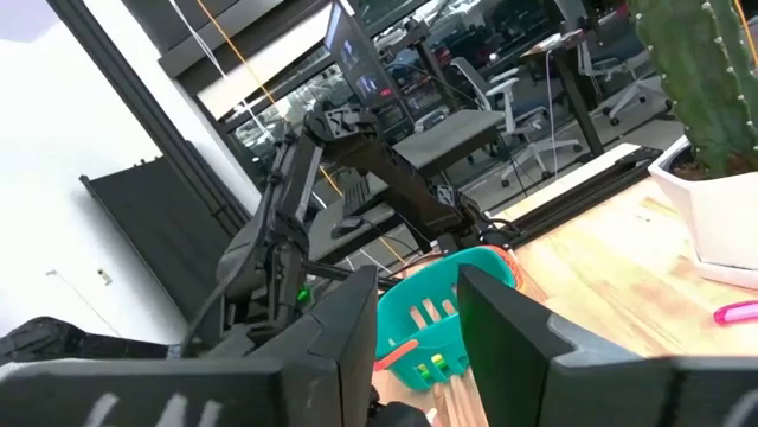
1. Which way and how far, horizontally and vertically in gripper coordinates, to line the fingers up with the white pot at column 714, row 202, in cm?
right 30.9, then down 6.5
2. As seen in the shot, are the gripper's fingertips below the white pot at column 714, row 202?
yes
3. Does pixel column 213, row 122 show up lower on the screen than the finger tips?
no
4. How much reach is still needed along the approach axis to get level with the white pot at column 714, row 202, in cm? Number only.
25.7
